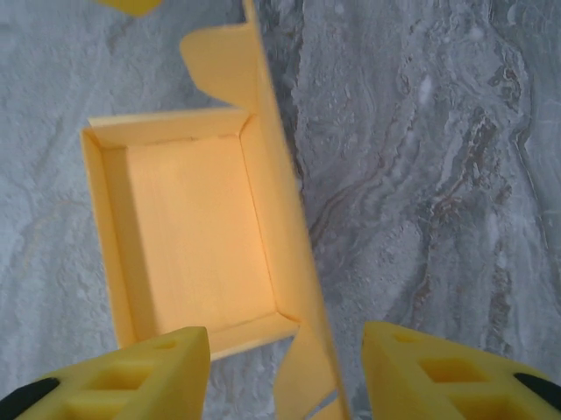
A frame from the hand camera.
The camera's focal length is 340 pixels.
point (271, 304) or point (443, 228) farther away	point (443, 228)
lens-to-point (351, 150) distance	0.300m
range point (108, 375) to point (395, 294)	0.265m
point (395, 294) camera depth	0.295m
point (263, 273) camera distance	0.256m
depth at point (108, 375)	0.070m
